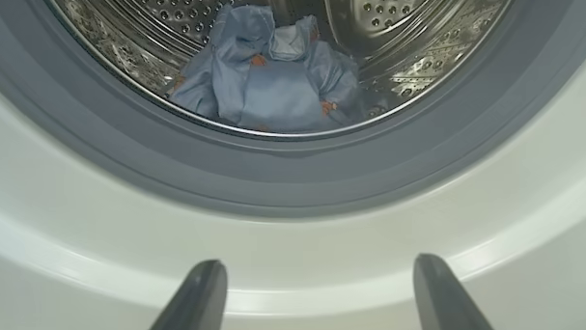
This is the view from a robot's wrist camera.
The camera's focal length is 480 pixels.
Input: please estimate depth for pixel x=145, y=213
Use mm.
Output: In this image, the depth of pixel x=145, y=213 is roughly 274 mm.
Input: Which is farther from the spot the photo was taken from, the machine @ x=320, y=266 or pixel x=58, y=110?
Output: Between the machine @ x=320, y=266 and pixel x=58, y=110, the more distant from the lens is the machine @ x=320, y=266.
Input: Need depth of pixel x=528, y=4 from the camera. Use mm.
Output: Seen from the camera, pixel x=528, y=4 lies at a depth of 237 mm.
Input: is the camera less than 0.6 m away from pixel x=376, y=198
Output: Yes.
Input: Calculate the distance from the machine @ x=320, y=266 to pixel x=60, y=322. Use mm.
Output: The machine @ x=320, y=266 and pixel x=60, y=322 sit about 168 mm from each other.
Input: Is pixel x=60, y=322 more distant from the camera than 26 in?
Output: No.
